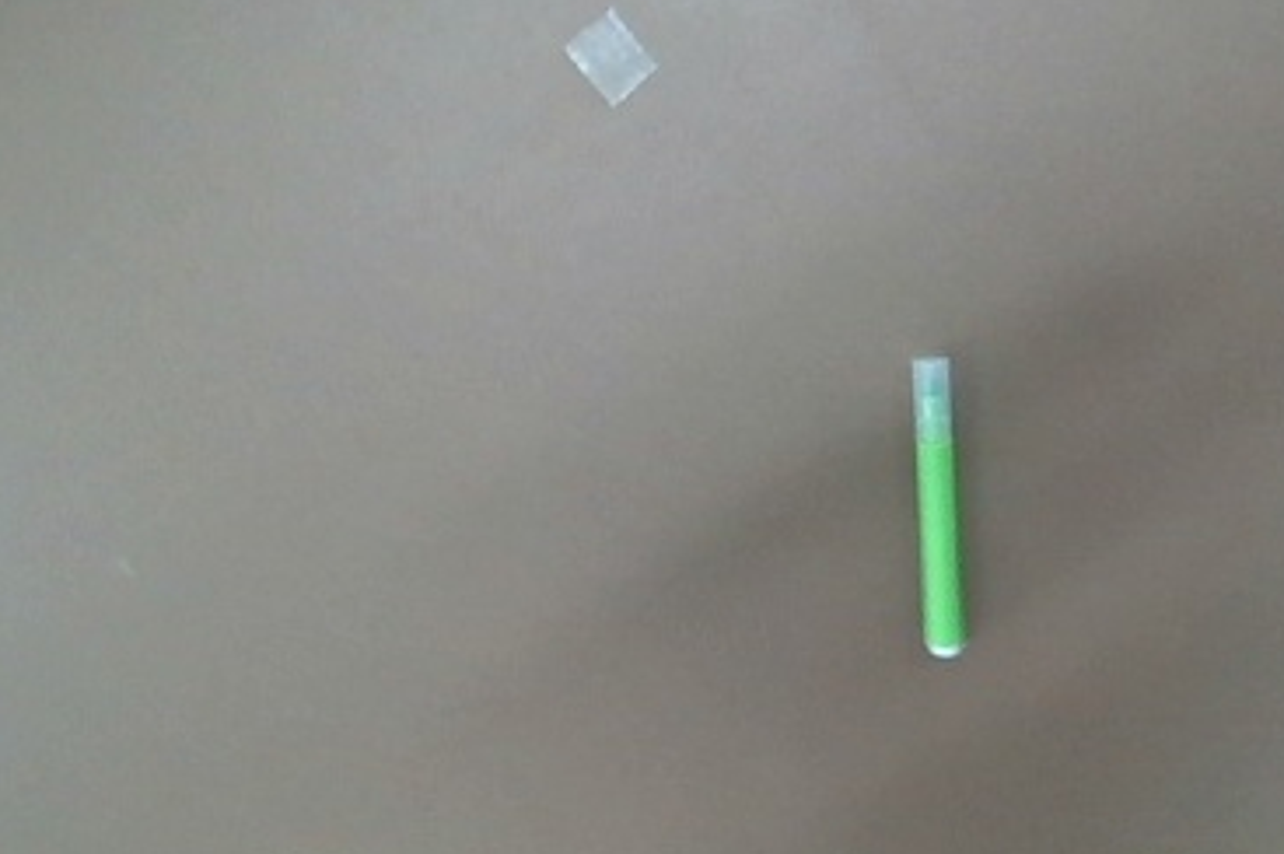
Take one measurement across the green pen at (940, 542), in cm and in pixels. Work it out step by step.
Physical span ≈ 13.0 cm
Endpoints: (932, 358), (945, 655)
Span in the image = √((945 - 932)² + (655 - 358)²) = 297 px
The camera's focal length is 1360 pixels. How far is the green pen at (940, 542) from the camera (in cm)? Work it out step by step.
Distance from the camera = focal length · physical span / span in the image = 1360 · 13.0 / 297 = 59.5 cm
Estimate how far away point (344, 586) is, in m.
0.585
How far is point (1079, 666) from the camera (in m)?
0.600
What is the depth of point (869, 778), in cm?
61.0
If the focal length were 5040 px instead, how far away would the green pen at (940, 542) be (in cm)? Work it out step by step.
Distance from the camera = focal length · physical span / span in the image = 5040 · 13.0 / 297 = 220.6 cm
